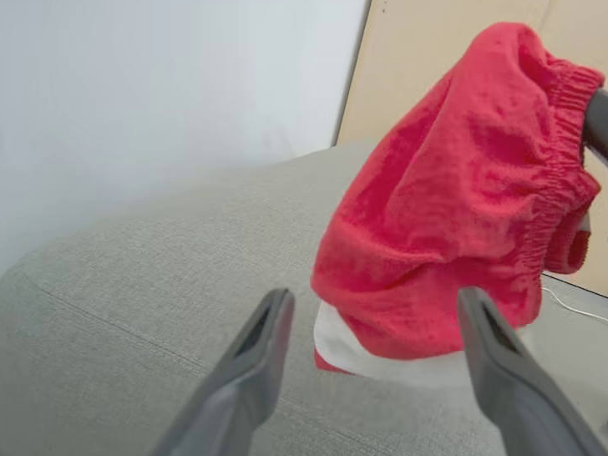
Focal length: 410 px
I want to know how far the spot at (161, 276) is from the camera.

39.4 cm

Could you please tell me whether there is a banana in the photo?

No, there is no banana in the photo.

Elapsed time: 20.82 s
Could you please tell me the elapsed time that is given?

The elapsed time is 20.82 s.

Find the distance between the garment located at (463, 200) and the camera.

15.1 cm

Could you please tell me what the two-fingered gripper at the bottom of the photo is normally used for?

Grasping and holding objects

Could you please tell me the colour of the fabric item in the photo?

The fabric item is red.

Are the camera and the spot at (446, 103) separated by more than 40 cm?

No

